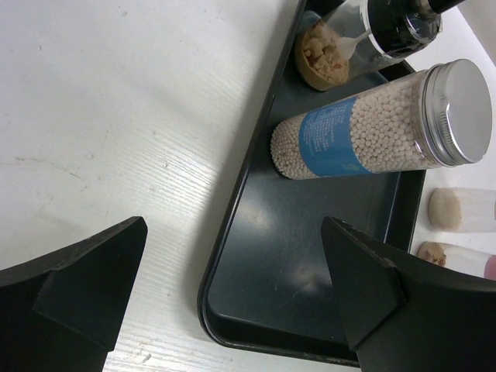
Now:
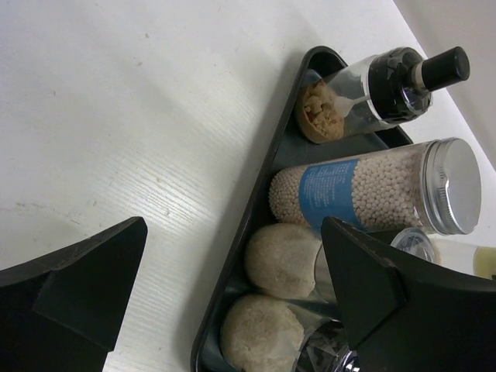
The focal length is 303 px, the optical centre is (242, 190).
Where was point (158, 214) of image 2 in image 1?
[156, 166]
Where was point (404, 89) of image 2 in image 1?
[407, 15]
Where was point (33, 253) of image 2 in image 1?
[37, 206]
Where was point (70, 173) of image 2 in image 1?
[65, 128]
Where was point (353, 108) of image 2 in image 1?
[356, 47]
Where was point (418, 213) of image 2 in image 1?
[420, 146]
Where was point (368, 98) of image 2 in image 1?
[369, 32]
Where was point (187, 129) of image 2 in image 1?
[181, 80]
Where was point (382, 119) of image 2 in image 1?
[385, 53]
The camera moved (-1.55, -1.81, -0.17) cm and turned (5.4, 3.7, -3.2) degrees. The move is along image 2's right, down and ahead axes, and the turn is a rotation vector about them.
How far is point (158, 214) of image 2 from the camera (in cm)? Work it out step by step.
Same point in image 1: (156, 166)
Lens distortion: small
With the camera's turn undone = (156, 166) rotated by (-5.4, -3.7, 3.2) degrees = (136, 189)
Parallax in y = 189 - 214 = -25 px
Pixels from centre = 189 - 190 = -1 px
Depth = (focal length × move down - pixels from centre × move ahead) / parallax = (303 × (-1.81) - (-1) × (-0.17)) / (-25) = (-548.43 - 0.17) / (-25) = -548.6 / (-25) = 21.9 cm
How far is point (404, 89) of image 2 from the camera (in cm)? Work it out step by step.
Same point in image 1: (407, 15)
Lens distortion: small
With the camera's turn undone = (407, 15) rotated by (-5.4, -3.7, 3.2) degrees = (384, 64)
Parallax in y = 64 - 89 = -25 px
Pixels from centre = 64 - 190 = -126 px
Depth = (focal length × move down - pixels from centre × move ahead) / parallax = (303 × (-1.81) - (-126) × (-0.17)) / (-25) = (-548.43 - 21.42) / (-25) = -569.85 / (-25) = 22.8 cm
